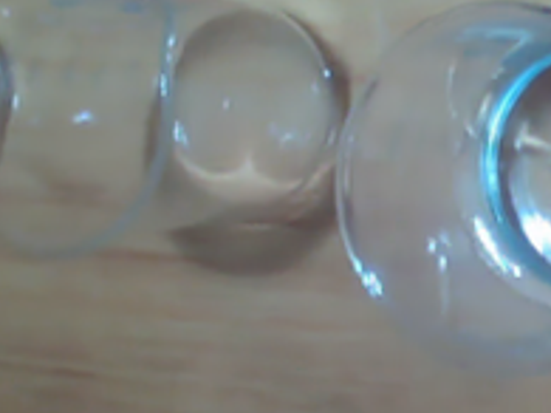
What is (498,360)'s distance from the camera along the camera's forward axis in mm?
409

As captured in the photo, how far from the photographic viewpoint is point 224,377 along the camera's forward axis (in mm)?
465

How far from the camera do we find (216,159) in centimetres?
46.1

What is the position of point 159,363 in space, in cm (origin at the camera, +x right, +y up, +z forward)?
(-3.9, -5.5, 47.8)

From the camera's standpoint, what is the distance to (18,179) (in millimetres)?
506

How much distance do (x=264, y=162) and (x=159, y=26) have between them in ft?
0.210

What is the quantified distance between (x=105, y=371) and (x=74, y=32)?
12.3 cm

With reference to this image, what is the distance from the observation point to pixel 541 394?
0.405 m

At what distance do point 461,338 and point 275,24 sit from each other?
12.5 centimetres

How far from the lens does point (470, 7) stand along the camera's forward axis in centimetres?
39.9

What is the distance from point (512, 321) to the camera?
1.337 feet

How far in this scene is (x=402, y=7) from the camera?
1.376 feet

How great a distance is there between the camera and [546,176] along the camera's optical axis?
1.254 ft

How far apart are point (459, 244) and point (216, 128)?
3.96 inches

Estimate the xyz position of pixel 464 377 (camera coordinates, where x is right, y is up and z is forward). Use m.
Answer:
(0.061, -0.056, 0.418)

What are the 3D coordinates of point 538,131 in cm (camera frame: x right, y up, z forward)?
(7.8, 2.2, 38.1)
